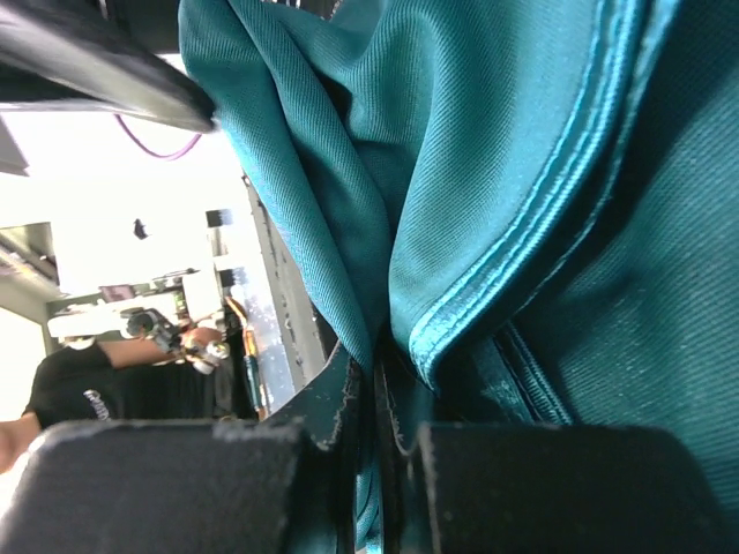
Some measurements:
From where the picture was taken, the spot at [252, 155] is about 4 inches away.
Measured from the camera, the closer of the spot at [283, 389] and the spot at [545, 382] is the spot at [545, 382].
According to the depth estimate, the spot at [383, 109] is 4 inches from the camera.
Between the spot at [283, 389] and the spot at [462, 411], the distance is 15 inches.
